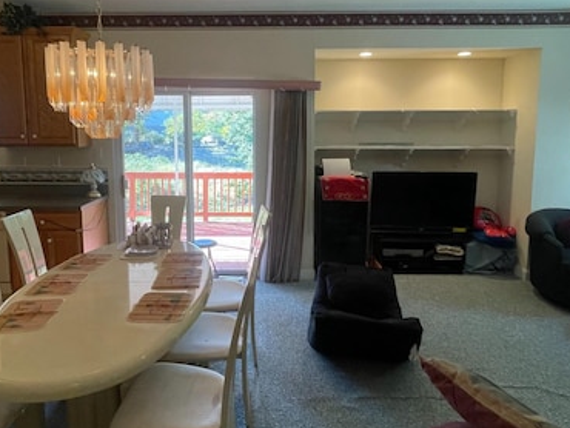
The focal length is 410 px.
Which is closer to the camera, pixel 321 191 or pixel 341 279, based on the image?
pixel 341 279

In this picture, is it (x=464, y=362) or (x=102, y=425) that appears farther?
(x=464, y=362)

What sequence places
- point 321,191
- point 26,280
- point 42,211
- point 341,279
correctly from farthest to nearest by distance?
point 321,191 > point 42,211 > point 341,279 > point 26,280

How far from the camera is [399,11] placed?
145 inches

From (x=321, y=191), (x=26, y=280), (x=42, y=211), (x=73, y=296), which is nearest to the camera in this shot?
(x=73, y=296)

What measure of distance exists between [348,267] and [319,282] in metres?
0.31

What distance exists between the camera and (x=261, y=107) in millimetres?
3891

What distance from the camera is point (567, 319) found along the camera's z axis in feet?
11.2

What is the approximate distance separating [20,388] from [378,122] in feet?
12.9

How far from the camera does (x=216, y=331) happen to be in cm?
223

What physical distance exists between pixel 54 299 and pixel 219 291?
43.4 inches

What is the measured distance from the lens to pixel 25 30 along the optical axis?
326 centimetres

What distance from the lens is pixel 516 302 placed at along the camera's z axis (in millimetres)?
3696

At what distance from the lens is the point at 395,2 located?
3.45m

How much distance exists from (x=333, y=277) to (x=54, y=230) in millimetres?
2353

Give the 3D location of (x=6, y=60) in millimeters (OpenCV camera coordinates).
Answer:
(-2436, -1343, 3304)

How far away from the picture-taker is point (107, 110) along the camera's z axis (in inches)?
74.2

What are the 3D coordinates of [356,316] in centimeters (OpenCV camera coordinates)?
(41, 59, 252)

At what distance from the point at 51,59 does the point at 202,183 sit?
247 centimetres

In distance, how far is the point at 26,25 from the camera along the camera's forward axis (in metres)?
3.24

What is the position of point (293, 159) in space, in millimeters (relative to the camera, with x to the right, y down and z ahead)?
(64, -536, 3849)

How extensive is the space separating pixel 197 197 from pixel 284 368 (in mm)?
2154

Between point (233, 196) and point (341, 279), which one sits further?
point (233, 196)
